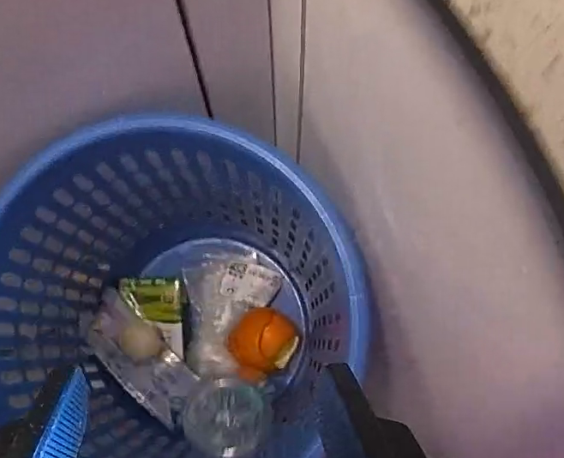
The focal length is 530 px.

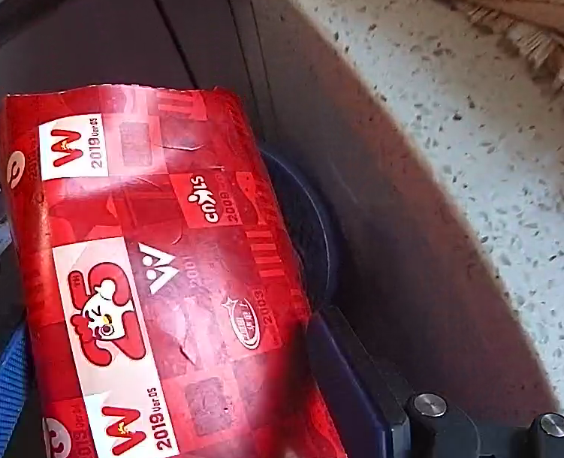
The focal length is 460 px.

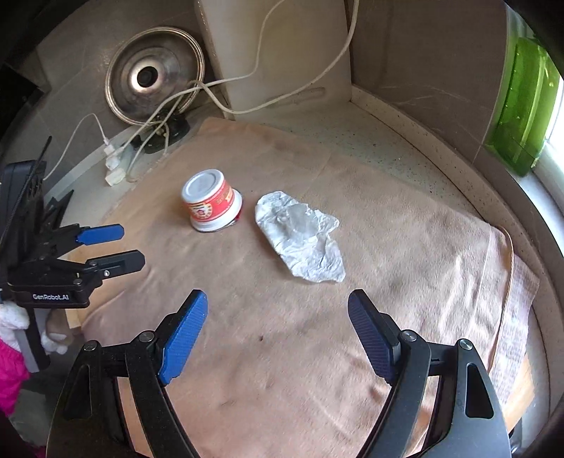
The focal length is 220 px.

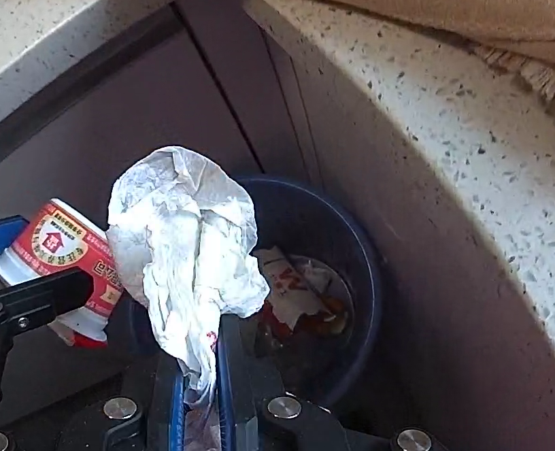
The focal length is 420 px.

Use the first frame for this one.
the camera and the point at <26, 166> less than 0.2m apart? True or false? False
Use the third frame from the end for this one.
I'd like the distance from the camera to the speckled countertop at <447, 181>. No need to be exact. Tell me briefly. 0.12m or so.
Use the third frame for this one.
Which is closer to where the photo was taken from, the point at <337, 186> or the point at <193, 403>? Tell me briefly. The point at <193, 403> is nearer.
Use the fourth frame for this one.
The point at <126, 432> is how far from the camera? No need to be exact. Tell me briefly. It's 0.07m away.
